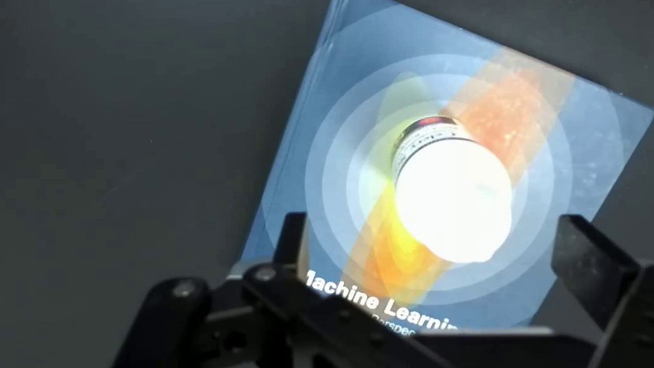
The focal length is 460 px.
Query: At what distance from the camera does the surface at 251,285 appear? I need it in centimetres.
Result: 11.0 centimetres
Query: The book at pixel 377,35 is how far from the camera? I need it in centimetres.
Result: 26.9 centimetres
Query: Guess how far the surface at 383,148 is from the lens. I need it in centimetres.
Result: 29.1 centimetres
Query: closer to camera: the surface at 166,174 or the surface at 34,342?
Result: the surface at 166,174
